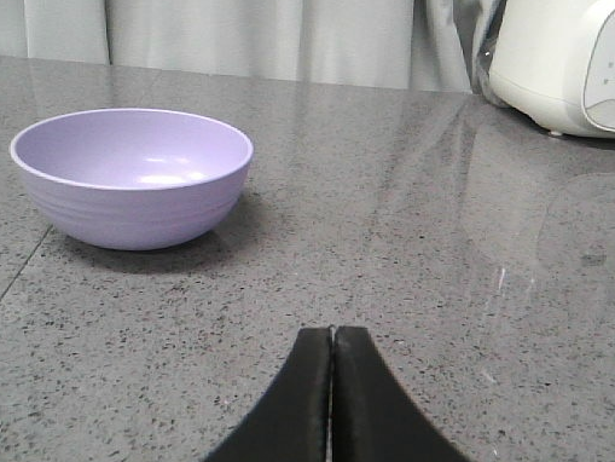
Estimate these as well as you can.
What's the distance from my viewpoint to the white kitchen appliance @ [607, 40]? No need to be exact.

Somewhere near 0.57 m.

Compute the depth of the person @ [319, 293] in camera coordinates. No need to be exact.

I can't tell, because I don't see any person.

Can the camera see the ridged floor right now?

No

